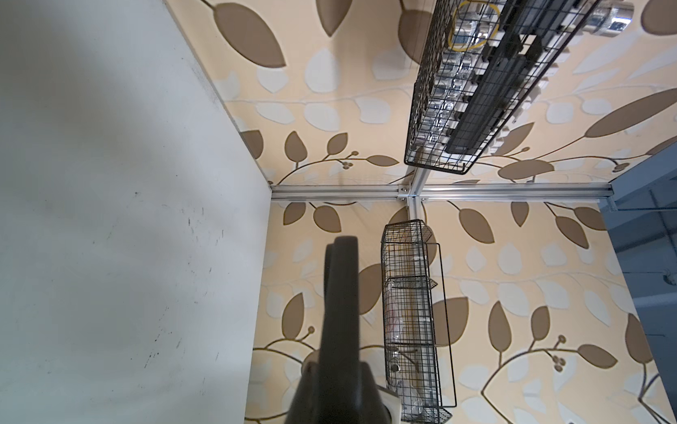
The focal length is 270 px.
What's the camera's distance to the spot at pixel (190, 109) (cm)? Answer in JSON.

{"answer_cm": 39.5}

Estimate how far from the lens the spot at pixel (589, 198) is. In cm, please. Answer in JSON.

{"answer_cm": 77.5}

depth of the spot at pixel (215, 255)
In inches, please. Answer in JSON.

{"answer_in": 17.9}

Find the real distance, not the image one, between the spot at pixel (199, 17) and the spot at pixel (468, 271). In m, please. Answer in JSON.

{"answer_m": 0.749}

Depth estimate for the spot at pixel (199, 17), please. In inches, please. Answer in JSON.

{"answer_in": 15.7}

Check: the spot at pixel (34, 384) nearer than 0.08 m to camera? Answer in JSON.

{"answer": false}

